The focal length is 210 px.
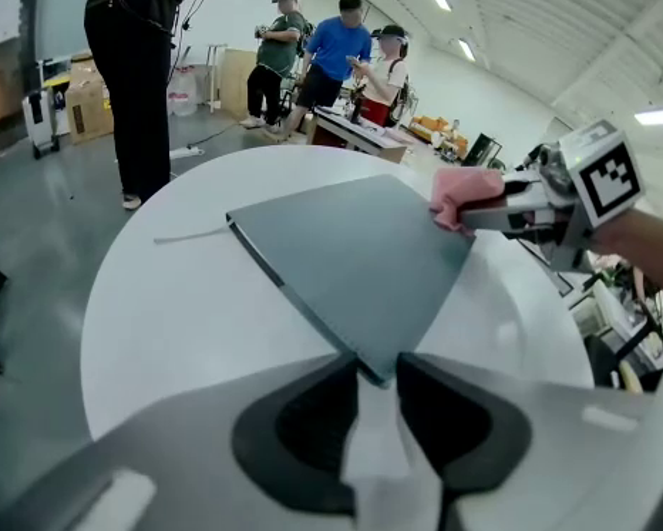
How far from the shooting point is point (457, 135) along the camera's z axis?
4419 mm

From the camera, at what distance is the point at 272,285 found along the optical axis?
14.4 cm

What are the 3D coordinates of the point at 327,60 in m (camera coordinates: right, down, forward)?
(-0.113, -1.716, 1.370)

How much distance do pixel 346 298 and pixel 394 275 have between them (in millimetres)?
49

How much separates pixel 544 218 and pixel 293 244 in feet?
0.771

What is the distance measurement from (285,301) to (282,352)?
3.3 centimetres

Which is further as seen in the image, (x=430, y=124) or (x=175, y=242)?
(x=430, y=124)

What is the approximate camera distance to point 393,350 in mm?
132

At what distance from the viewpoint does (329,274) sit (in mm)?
158

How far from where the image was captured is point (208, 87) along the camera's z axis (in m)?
2.063

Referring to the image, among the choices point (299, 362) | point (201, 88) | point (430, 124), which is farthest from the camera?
point (430, 124)

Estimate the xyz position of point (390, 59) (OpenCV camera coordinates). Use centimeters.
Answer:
(36.9, -154.2, 114.2)

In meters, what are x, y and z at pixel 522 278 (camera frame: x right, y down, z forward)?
(0.248, 0.022, 0.213)

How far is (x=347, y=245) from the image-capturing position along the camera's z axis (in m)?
0.179

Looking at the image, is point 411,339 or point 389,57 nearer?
point 411,339

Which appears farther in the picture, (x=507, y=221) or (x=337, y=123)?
(x=337, y=123)

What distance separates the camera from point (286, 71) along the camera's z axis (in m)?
1.831

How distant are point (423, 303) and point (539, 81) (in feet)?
18.819

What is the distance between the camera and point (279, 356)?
4.67 inches

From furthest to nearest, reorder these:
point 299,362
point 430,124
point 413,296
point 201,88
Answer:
point 430,124 > point 201,88 > point 413,296 > point 299,362

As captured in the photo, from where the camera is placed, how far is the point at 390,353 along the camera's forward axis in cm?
13.0

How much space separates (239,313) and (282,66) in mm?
2684

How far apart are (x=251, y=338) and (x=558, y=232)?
0.938 ft
